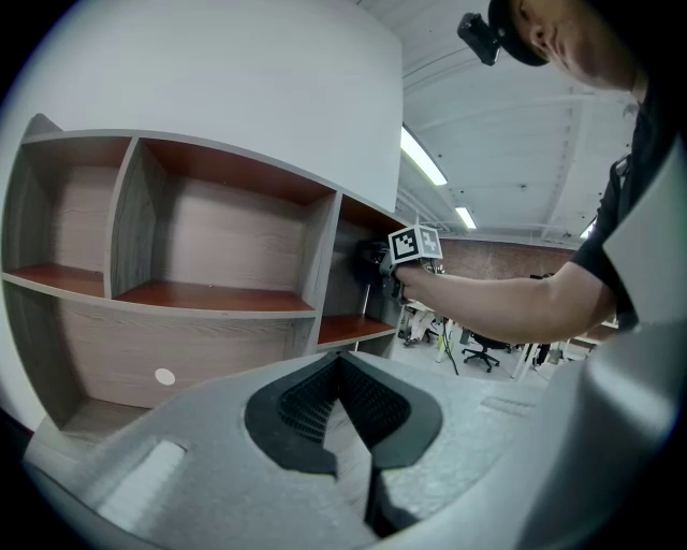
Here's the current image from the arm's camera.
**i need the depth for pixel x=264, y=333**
34.6 centimetres.

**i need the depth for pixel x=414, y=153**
143.1 centimetres.

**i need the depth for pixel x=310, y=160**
35.2 centimetres.

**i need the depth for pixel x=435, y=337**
284.8 centimetres.

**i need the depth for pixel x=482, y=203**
259.7 centimetres.

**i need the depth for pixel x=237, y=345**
31.3 centimetres.

